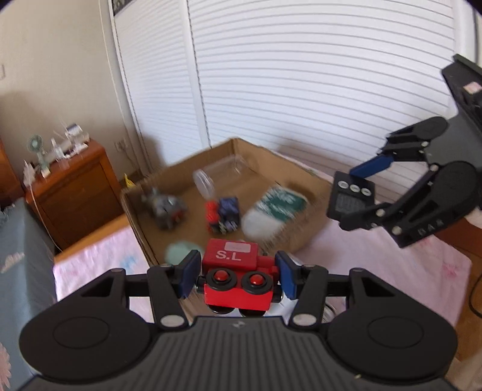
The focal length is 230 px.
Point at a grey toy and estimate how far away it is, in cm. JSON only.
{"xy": [168, 209], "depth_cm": 33.9}
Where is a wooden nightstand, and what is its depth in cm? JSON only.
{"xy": [77, 198], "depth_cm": 89.0}
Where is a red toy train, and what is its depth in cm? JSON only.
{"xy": [240, 278], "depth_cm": 12.2}
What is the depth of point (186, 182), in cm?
42.3
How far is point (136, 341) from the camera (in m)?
0.05
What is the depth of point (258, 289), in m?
0.11
